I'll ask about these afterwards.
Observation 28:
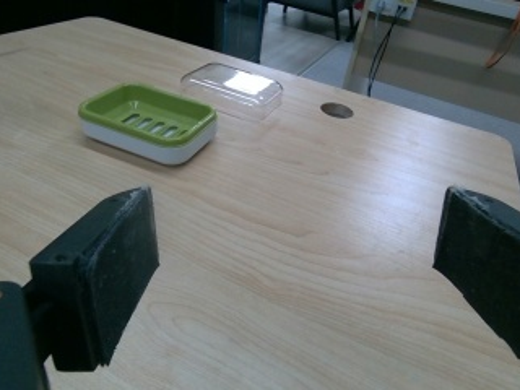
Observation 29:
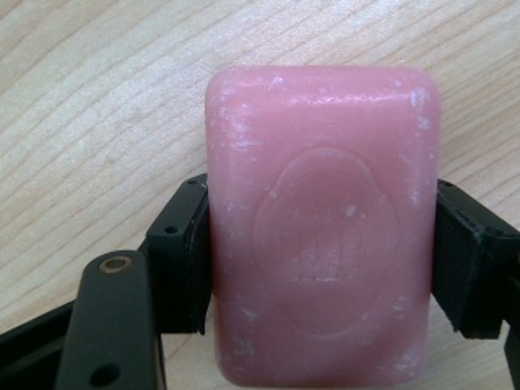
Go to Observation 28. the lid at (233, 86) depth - 0.474 m
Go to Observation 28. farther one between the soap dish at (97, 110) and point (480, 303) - The soap dish at (97, 110)
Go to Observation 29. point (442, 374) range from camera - 0.112 m
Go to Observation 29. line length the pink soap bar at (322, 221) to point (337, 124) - 0.019 m
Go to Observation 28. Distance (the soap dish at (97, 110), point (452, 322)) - 0.393 m
